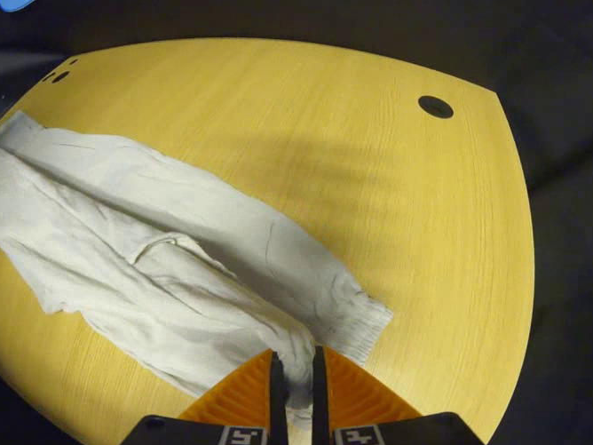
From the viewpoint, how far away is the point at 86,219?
0.709ft

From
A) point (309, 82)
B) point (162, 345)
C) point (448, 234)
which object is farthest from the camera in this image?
point (309, 82)

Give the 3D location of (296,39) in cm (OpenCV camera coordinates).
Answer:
(0.0, -37.8, 41.9)

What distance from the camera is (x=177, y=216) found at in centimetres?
25.0

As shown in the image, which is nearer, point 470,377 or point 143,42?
point 470,377

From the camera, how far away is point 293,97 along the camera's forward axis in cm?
34.9

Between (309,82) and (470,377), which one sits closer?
(470,377)

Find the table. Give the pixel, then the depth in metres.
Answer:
(347, 166), 0.293 metres

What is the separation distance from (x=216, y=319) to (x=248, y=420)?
0.105 m

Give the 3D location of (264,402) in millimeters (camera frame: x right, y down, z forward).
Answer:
(-11, 72, 81)

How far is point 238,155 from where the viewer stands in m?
0.297

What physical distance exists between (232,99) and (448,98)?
0.333 metres

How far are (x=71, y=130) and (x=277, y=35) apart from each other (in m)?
0.407

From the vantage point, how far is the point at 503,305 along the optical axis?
21.7 centimetres

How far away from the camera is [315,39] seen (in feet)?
1.340

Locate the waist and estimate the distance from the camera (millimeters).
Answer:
(360, 326), 201 millimeters

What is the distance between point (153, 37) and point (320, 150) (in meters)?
0.522

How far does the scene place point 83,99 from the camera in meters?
0.374

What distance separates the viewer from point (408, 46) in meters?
0.362
